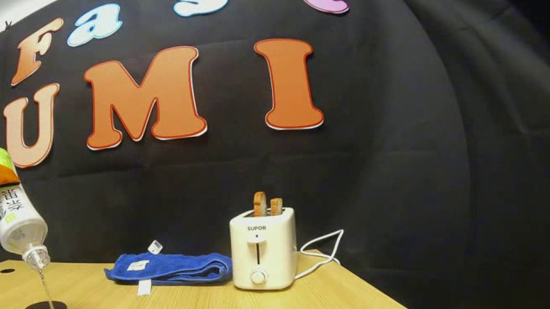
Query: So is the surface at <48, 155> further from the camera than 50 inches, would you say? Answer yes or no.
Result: No.
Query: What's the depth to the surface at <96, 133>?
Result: About 25.2 inches.
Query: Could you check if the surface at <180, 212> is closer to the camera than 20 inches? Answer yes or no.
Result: No.
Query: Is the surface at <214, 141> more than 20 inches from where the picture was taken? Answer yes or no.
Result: Yes.
